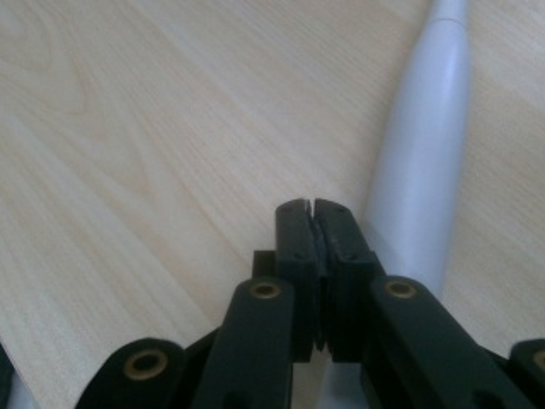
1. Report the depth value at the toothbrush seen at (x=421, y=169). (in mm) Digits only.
119
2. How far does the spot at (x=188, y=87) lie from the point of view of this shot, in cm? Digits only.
14.8
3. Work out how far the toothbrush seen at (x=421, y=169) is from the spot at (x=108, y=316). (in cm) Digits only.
11.0
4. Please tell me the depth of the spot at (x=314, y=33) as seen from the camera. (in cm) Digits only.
15.8
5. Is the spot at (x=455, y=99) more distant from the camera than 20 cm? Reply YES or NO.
NO
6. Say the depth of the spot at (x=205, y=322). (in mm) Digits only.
114
